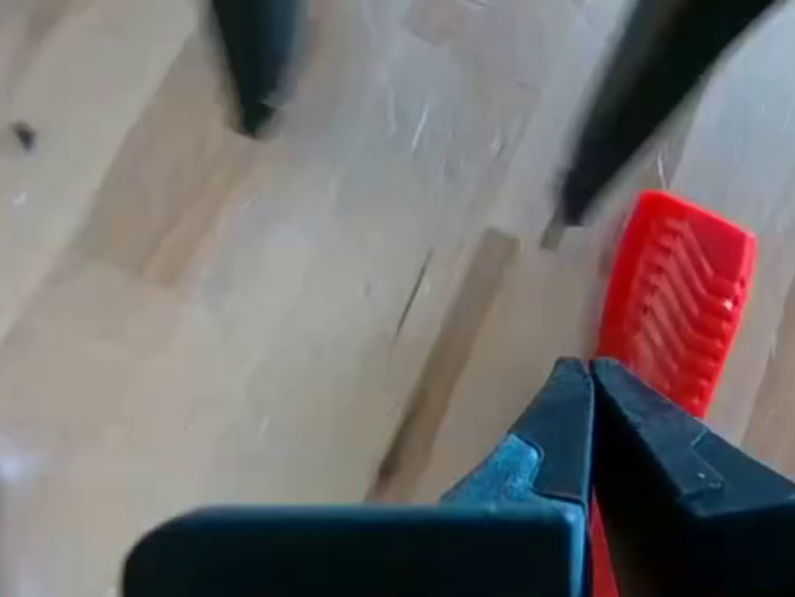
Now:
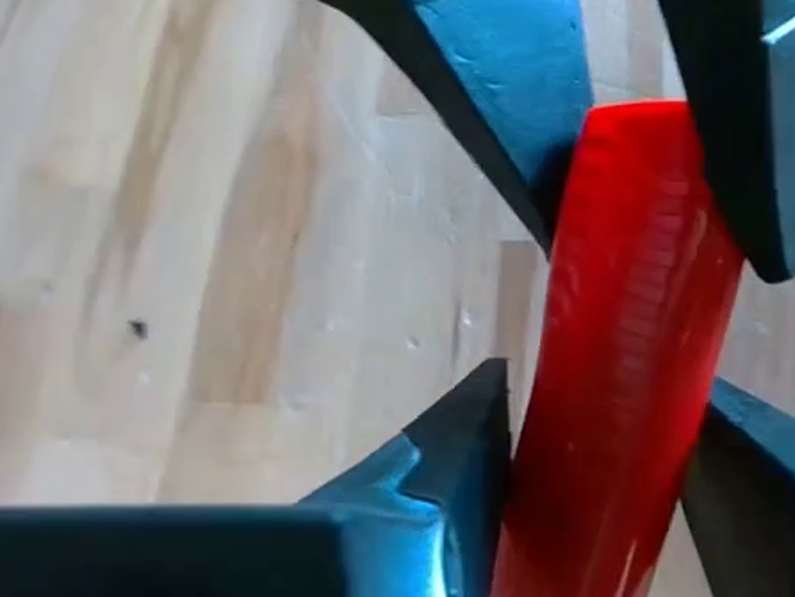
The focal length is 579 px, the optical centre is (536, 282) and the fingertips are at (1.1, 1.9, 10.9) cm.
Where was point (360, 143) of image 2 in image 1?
[375, 48]
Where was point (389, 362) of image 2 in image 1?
[334, 300]
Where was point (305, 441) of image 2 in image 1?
[209, 344]
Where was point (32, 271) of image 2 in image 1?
out of view
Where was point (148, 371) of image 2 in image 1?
[28, 193]
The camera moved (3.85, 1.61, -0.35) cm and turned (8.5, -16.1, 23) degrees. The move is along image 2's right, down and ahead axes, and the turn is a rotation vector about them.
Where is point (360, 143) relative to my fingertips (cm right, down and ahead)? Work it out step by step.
In image 1: (375, 48)
Lens distortion: small
Without the rotation = (375, 48) rotated by (-8.5, 16.1, -23) degrees = (486, 193)
Disparity in x = 486 − 360 = 126 px
Pixels from centre = 486 − 536 = -50 px
Depth = (focal length × move right − pixels from centre × move ahead) ÷ disparity = (579 × 3.85 − (-50) × (-0.35)) ÷ 126 = (2229.15 − 17.5) ÷ 126 = 2211.65 ÷ 126 = 17.6 cm
Right of the camera = (x − centre x) × depth ÷ focal length = (360 − 536) × 17.6 ÷ 579 = -5.3 cm
Down from the camera = (y − centre y) × depth ÷ focal length = (143 − 282) × 17.6 ÷ 579 = -4.2 cm
Offset = (right, down, depth) − fingertips = (-5.3, -4.2, 17.6) − (1.1, 1.9, 10.9) = (-6.4, -6.1, 6.7) cm
Is that point where the fingertips would close? no
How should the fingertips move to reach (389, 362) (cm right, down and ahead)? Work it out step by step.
In image 1: (334, 300)
Lens distortion: small
Without the rotation = (334, 300) rotated by (-8.5, 16.1, -23) degrees = (537, 426)
Disparity in x = 537 − 389 = 148 px
Pixels from centre = 537 − 536 = 1 px
Depth = (focal length × move right − pixels from centre × move ahead) ÷ disparity = (579 × 3.85 − 1 × (-0.35)) ÷ 148 = (2229.15 − (-0.35)) ÷ 148 = 2229.5 ÷ 148 = 15.1 cm
Right of the camera = (x − centre x) × depth ÷ focal length = (389 − 536) × 15.1 ÷ 579 = -3.8 cm
Down from the camera = (y − centre y) × depth ÷ focal length = (362 − 282) × 15.1 ÷ 579 = 2.1 cm
Offset = (right, down, depth) − fingertips = (-3.8, 2.1, 15.1) − (1.1, 1.9, 10.9) = (-4.9, 0.2, 4.2) cm
Is that point where the fingertips would close? no
